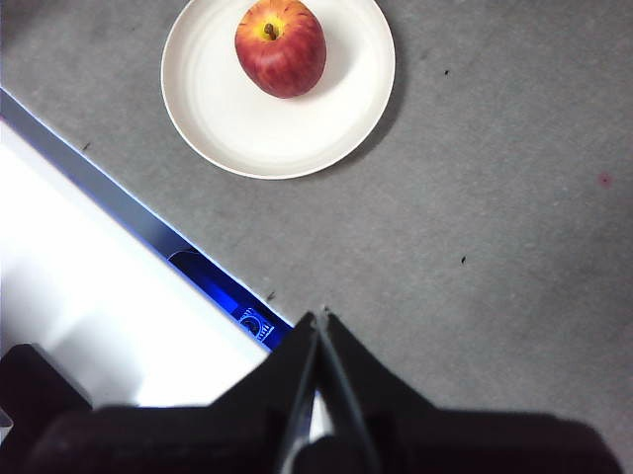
straight-line distance the apple @ (282, 46) to the plate @ (228, 118) (cm) = 9.0
farther item, pixel (261, 125) vs the apple @ (282, 46) = pixel (261, 125)
camera depth of pixel (461, 41) (cm) = 39.6
the plate @ (228, 118) z distance from camera (cm) = 39.8
pixel (155, 386) z distance from camera (cm) = 36.7
pixel (115, 359) z-depth (cm) = 37.2
estimated depth of pixel (287, 308) (cm) = 37.0
